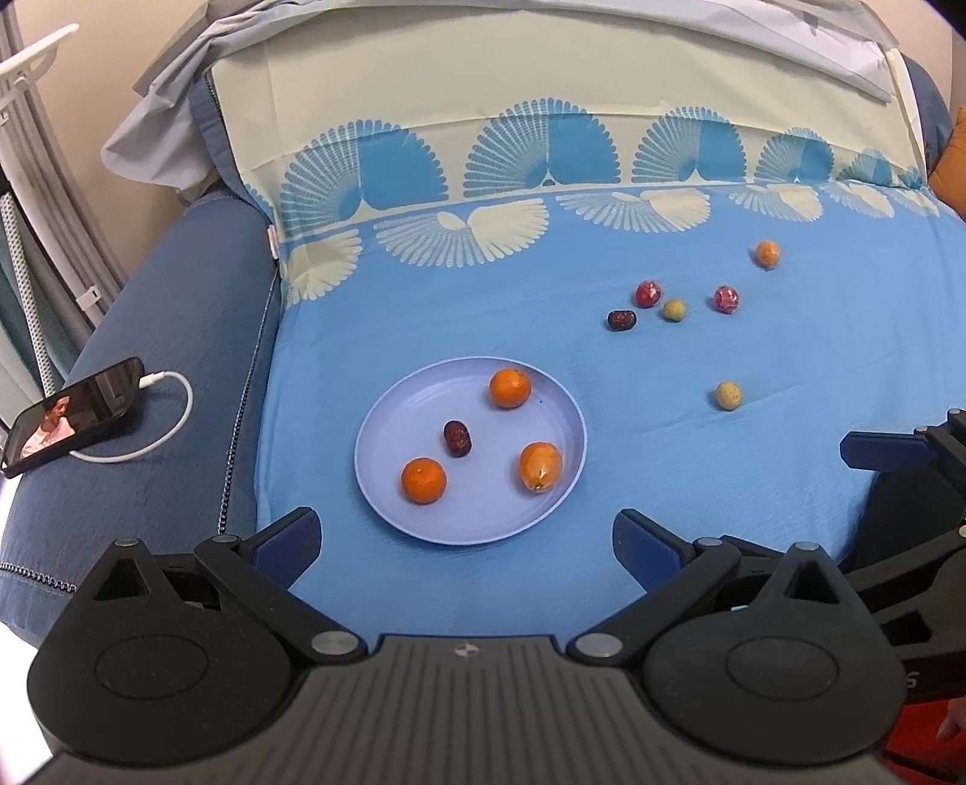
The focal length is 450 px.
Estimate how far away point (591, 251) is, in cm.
58.6
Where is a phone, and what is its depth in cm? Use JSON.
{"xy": [102, 407], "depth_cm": 25.9}
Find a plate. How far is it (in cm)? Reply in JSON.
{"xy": [484, 505], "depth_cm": 35.7}
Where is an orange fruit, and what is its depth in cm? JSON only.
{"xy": [424, 478], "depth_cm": 35.3}
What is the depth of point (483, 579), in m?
0.319
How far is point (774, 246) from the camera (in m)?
0.502
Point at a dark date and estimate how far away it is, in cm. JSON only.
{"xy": [454, 432], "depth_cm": 39.0}
